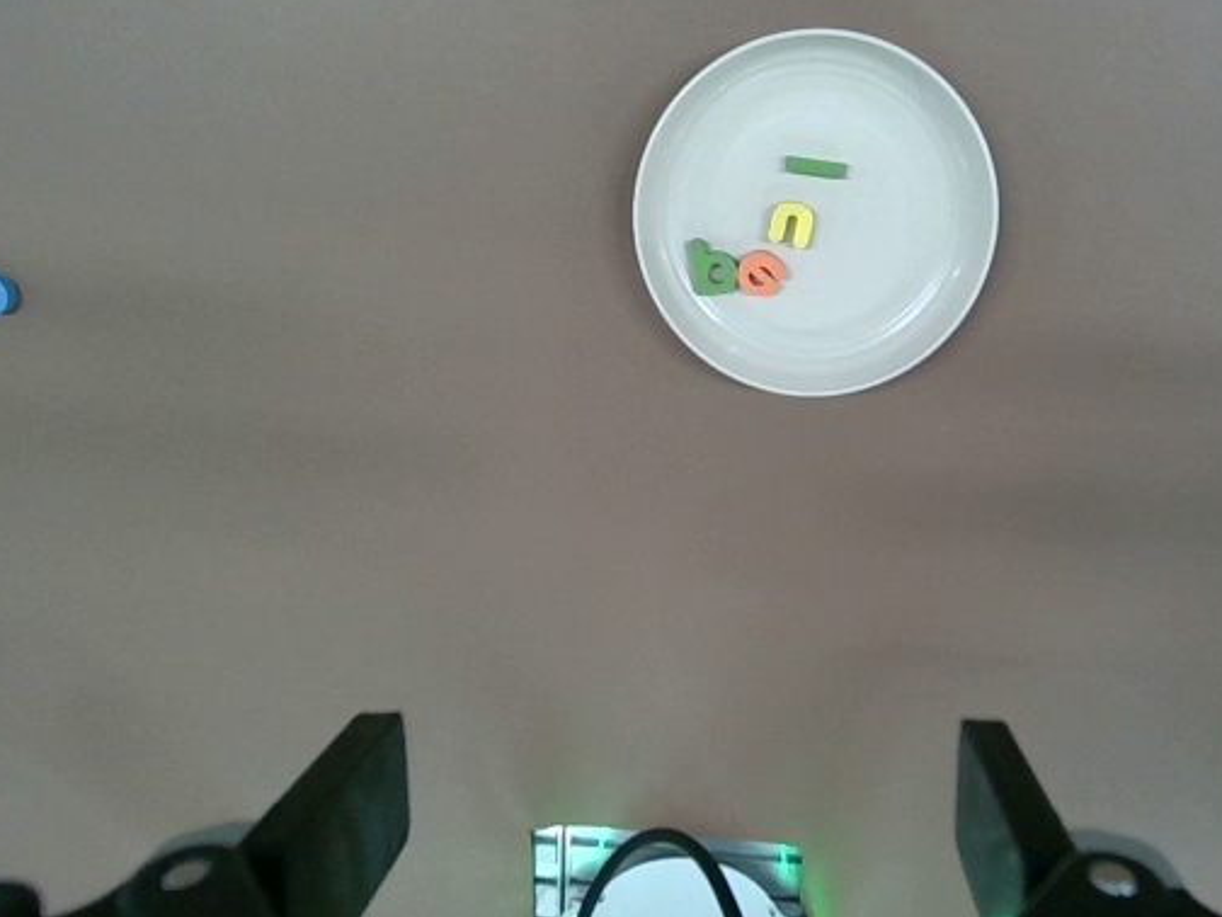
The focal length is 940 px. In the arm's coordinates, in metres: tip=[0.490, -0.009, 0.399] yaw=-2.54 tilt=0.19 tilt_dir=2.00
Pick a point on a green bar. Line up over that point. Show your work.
Green bar: at (808, 166)
Where the gripper would land: (747, 300)
Error right in the picture ≈ 0.035 m
Error up in the picture ≈ 0.074 m
Picture right, in the arm's axes = (cos(yaw), sin(yaw)) = (cos(-2.54), sin(-2.54)) = (-0.824, -0.566)
Picture up, in the arm's axes = (-sin(yaw), cos(yaw)) = (0.566, -0.824)
Move = error right × picture right + error up × picture up = 0.035 × (-0.824, -0.566) + 0.074 × (0.566, -0.824) = (0.013, -0.081) m
New position = tip + move = (0.490, -0.009) + (0.013, -0.081) = (0.503, -0.090) m
Distance to move = √(0.013² + (-0.081)²) = 0.082 m
Lined up to begin with (within 0.02 m)? 0.082 ≥ 0.02, so no
